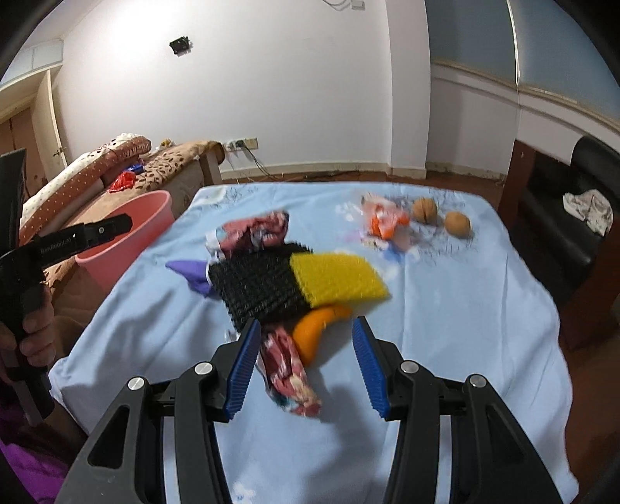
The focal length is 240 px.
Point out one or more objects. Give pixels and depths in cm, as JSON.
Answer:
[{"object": "orange peel", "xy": [314, 333], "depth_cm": 16.7}, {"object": "blue sheet", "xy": [446, 310], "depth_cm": 18.9}, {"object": "crumpled red snack wrapper", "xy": [291, 372], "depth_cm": 14.6}]

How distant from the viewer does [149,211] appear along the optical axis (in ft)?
1.364

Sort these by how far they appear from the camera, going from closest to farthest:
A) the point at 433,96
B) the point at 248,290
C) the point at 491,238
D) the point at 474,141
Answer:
the point at 248,290 < the point at 491,238 < the point at 433,96 < the point at 474,141

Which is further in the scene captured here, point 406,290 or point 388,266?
point 388,266

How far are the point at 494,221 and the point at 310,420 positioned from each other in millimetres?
346

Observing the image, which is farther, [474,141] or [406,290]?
[474,141]

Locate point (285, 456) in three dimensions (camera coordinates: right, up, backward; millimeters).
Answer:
(-15, -124, -116)

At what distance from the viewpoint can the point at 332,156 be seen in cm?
165.7

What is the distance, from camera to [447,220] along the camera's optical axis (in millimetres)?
264

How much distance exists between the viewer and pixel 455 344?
0.162 m

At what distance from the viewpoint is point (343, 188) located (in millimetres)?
367

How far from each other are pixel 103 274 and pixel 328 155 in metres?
1.676

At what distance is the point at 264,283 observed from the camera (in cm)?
18.6

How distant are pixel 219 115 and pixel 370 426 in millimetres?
1949

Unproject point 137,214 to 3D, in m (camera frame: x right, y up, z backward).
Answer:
(-0.371, 0.106, -0.415)

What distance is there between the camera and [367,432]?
12.5 cm

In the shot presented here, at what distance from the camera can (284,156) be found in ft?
5.530

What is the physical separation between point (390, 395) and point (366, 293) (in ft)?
0.436
